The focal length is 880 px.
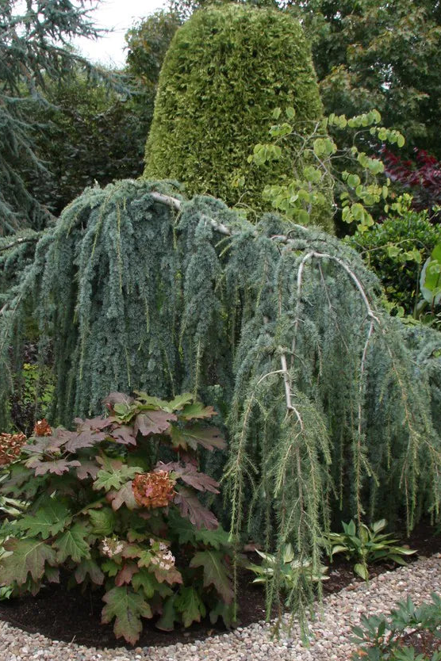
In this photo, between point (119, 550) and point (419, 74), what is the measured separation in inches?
532

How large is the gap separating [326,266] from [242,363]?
51 cm

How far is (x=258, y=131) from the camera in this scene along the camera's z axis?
7.07 m

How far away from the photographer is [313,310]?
10.8ft

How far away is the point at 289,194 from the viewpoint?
19.5 feet

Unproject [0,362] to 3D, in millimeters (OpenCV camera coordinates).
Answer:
(-995, 146, 3915)

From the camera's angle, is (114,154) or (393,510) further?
(114,154)

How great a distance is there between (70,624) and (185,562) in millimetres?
580

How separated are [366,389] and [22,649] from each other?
1.79m

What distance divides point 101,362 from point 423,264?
405 cm

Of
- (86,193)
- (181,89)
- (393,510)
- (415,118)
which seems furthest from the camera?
(415,118)

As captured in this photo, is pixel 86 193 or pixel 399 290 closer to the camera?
pixel 86 193

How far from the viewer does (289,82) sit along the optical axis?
7197 mm

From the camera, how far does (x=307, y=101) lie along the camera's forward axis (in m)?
7.29

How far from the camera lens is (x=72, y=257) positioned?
152 inches

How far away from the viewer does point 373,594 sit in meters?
4.16

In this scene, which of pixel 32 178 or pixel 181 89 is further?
pixel 32 178

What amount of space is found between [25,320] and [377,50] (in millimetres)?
11098

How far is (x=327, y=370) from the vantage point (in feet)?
10.8

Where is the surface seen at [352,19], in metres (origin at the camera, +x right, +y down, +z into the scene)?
(2.04, -4.81, 14.13)

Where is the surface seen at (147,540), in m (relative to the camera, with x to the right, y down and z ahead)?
(-0.30, 0.86, 3.51)

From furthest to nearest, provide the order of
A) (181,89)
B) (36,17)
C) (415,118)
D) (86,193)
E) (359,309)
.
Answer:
1. (415,118)
2. (36,17)
3. (181,89)
4. (86,193)
5. (359,309)

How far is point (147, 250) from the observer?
148 inches
